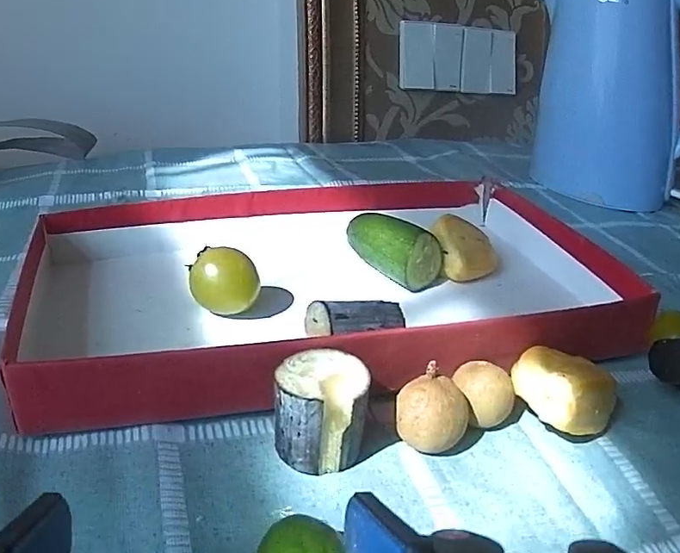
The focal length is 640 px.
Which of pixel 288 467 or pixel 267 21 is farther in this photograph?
pixel 267 21

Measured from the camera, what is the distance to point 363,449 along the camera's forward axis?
0.790 feet

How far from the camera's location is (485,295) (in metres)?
0.370

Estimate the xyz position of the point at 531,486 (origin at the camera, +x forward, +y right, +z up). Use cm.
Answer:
(22.7, 7.5, -7.6)

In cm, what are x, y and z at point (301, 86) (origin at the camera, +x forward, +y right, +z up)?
(76.1, -4.0, 23.2)

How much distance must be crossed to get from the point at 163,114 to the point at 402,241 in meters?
0.523

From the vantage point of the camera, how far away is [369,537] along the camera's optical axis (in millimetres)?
118

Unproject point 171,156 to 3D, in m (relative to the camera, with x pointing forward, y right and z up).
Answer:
(0.637, -0.169, 0.126)

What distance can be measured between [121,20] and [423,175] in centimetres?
41.9

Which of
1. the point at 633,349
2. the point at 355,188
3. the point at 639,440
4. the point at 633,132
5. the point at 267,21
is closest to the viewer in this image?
the point at 639,440

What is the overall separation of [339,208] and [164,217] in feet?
0.387

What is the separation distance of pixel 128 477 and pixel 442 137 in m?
0.725

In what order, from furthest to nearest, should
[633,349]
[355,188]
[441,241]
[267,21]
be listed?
1. [267,21]
2. [355,188]
3. [441,241]
4. [633,349]

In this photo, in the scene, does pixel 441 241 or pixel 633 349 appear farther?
pixel 441 241

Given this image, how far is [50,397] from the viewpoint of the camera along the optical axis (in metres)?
0.219

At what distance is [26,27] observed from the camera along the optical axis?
0.689m

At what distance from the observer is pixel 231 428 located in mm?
246

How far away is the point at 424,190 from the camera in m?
0.455

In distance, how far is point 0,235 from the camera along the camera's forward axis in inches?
17.00

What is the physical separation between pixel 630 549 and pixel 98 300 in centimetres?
28.4

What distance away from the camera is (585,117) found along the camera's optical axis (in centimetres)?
57.4

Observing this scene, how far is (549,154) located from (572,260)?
26.7 cm
